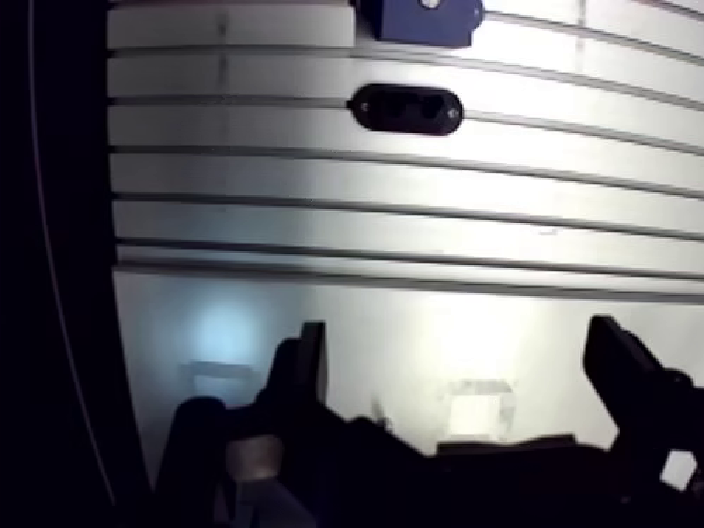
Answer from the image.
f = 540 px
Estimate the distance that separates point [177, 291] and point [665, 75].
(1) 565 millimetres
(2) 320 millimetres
1
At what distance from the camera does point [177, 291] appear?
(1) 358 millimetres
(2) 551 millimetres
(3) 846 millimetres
2
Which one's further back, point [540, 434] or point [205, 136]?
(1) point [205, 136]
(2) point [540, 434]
2
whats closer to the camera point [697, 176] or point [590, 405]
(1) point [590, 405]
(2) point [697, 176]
2
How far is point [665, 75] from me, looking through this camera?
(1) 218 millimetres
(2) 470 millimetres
2
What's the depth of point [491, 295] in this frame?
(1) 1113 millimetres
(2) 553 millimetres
2
